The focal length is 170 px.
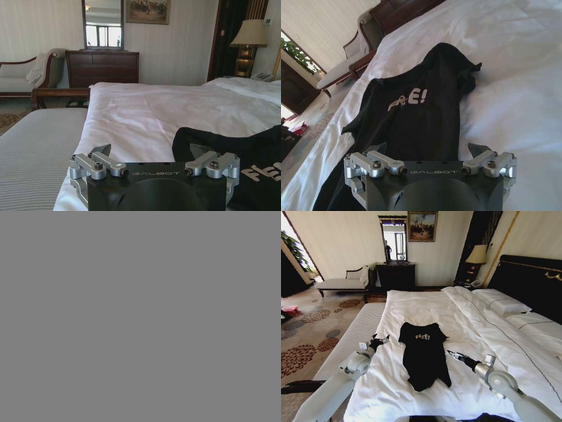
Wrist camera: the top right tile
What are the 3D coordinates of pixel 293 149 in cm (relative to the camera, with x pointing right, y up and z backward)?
(-204.1, -69.7, -276.8)

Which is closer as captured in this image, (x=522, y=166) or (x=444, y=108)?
(x=522, y=166)

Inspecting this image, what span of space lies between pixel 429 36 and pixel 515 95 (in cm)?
68.4

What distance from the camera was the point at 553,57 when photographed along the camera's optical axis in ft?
1.198

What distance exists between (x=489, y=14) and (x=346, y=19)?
11.577 feet

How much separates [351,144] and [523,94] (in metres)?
0.488

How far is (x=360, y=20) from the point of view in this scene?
2.694 meters

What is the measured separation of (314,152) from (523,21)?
0.867 m

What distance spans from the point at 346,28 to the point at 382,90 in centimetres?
353.9

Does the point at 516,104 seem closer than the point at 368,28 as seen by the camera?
Yes

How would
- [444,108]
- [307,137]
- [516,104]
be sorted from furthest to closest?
[307,137] > [444,108] > [516,104]

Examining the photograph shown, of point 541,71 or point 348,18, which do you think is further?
point 348,18

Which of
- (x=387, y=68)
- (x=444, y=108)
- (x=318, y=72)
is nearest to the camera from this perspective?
(x=444, y=108)

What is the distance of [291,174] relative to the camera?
217.4 cm

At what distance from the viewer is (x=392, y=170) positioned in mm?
130

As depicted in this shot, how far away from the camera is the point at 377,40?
3167mm

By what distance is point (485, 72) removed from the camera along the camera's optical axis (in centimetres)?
46.0

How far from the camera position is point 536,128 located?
0.269 metres

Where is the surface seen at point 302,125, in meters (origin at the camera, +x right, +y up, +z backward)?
(-2.162, -0.347, -3.154)

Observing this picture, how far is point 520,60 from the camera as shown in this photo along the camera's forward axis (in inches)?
16.37

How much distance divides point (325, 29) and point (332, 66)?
0.895 meters

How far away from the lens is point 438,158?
0.322 meters

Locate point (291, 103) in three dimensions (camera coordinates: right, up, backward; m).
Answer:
(-3.103, 0.078, -4.149)
